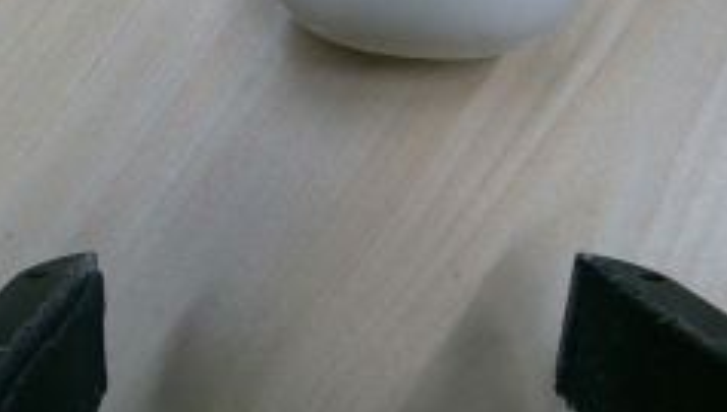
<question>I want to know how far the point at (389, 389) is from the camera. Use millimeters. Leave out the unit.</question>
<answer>117</answer>
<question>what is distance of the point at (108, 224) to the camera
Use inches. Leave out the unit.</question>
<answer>5</answer>
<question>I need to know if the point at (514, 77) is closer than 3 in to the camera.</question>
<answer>no</answer>
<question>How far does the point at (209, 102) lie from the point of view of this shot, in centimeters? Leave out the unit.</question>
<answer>13</answer>
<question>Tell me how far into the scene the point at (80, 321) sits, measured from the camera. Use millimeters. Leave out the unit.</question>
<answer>81</answer>
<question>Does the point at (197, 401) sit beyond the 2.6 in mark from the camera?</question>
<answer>yes</answer>
